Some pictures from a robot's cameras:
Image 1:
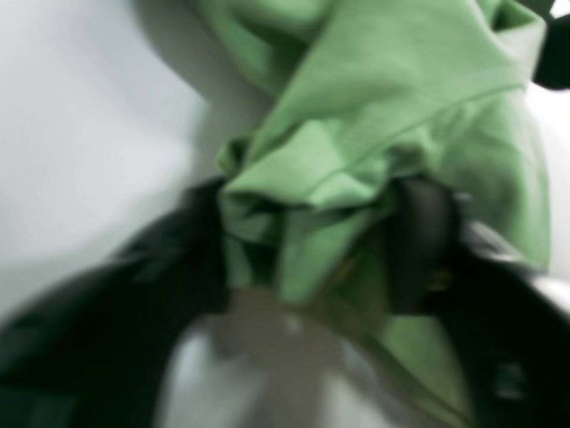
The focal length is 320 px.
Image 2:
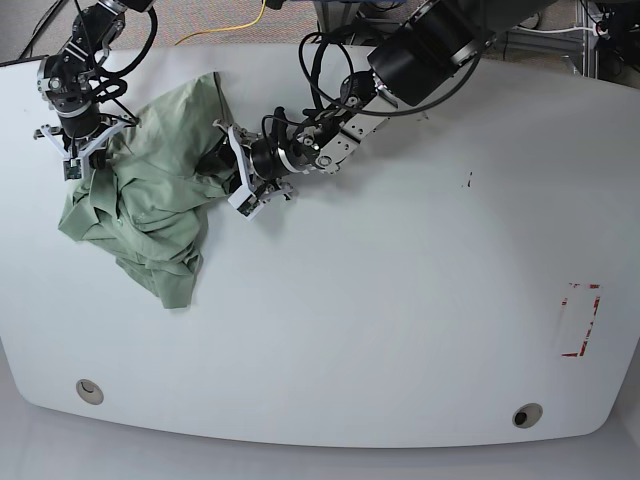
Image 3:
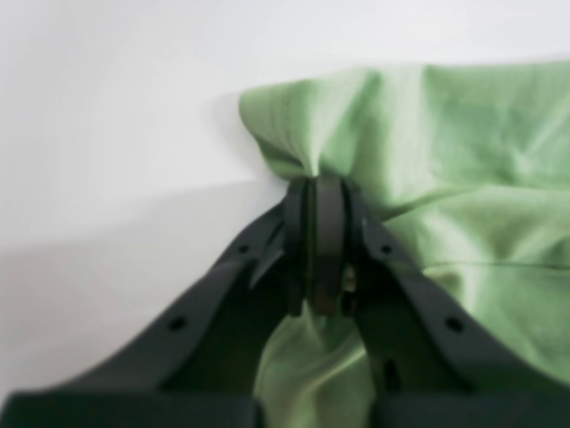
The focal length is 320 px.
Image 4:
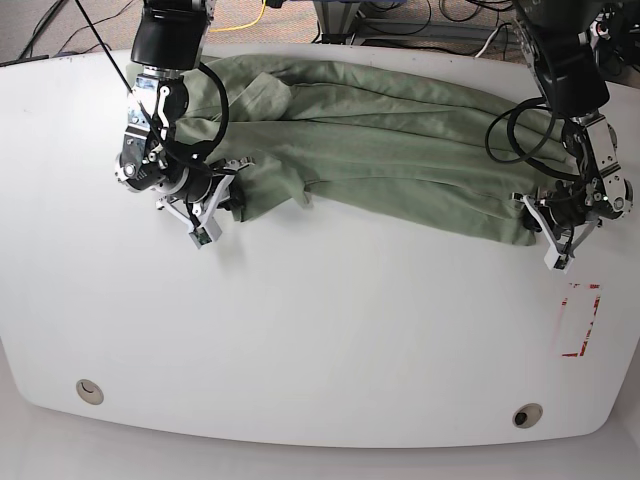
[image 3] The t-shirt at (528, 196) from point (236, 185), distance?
Best guess: 10.3 cm.
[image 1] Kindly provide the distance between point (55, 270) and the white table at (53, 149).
It comes to 3.3 cm.
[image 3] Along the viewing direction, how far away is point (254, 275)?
8.1 cm from the camera.
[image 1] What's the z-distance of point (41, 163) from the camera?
The camera is 9.3 cm from point (41, 163).
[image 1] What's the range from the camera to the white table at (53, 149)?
Close to 9.5 cm.
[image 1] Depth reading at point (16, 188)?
9.0 cm from the camera.
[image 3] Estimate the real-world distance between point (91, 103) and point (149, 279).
Estimated: 6.6 cm.
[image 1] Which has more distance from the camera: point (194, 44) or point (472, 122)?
My answer is point (194, 44).
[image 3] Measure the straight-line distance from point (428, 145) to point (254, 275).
7.4 cm or so.
